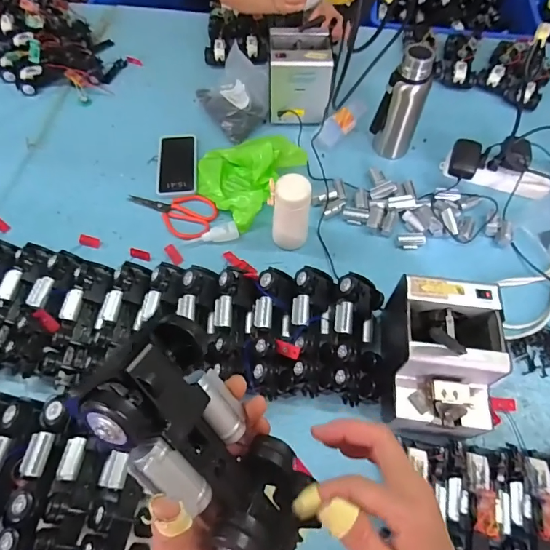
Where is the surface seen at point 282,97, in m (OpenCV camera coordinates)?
(0.015, -0.360, 0.832)

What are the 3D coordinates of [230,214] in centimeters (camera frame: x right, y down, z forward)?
(-8.2, -11.3, 76.2)

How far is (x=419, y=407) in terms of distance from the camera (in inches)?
20.93

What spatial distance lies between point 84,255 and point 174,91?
46.6cm

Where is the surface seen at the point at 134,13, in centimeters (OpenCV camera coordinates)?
(-36.7, -68.6, 107.9)

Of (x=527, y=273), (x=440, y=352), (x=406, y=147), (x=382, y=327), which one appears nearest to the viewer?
(x=440, y=352)

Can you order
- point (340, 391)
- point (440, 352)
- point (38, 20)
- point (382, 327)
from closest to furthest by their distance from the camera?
point (440, 352) < point (340, 391) < point (382, 327) < point (38, 20)

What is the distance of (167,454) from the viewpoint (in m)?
0.226

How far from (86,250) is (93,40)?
2.007 feet

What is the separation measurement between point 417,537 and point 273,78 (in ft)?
2.557

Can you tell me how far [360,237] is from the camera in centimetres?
75.6

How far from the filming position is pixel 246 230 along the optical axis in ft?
2.488

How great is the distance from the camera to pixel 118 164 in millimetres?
839

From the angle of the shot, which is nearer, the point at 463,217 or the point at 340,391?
the point at 340,391

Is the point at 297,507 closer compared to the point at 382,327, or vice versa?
the point at 297,507

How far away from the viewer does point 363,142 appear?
2.841 feet

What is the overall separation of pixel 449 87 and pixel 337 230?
1.596 ft

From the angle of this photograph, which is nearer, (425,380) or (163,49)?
(425,380)

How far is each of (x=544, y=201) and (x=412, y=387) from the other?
47.9 centimetres

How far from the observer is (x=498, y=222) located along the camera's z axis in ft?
2.467

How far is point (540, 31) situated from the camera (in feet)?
1.660

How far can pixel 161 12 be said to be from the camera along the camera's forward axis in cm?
108.0

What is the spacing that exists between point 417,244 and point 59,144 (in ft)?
2.467
